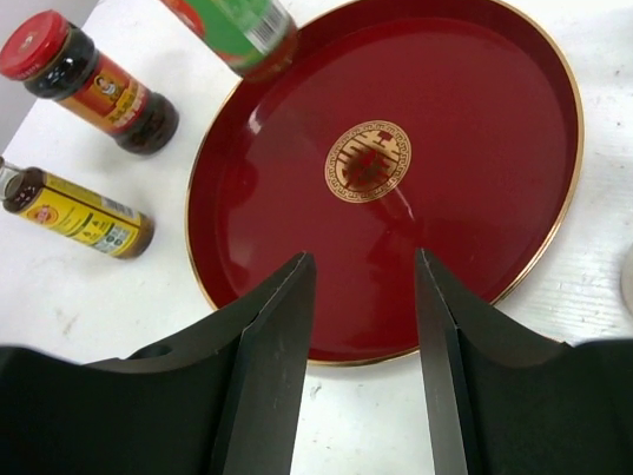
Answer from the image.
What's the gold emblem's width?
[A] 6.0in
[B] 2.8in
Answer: [B] 2.8in
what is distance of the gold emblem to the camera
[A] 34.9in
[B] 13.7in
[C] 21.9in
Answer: [B] 13.7in
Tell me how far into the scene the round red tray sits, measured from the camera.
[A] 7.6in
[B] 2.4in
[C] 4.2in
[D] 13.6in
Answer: [D] 13.6in
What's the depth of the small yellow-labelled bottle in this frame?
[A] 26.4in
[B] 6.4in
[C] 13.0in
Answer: [C] 13.0in
